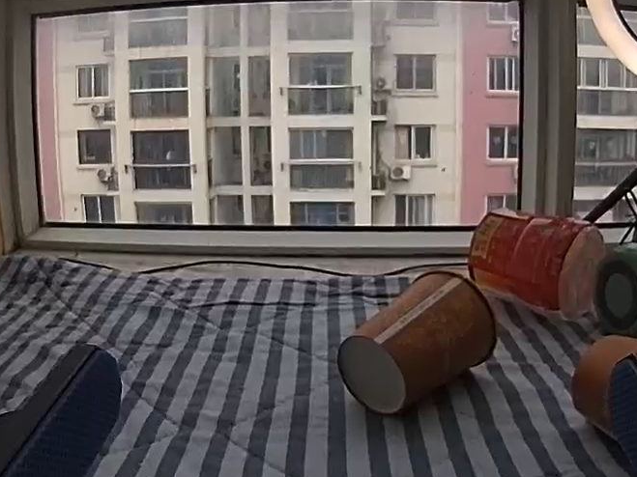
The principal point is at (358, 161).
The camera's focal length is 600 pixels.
Estimate the offset from the camera to the brown cup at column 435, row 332 in inches, expressed along x right, y down, z forward.
(1.6, 3.7, 13.5)

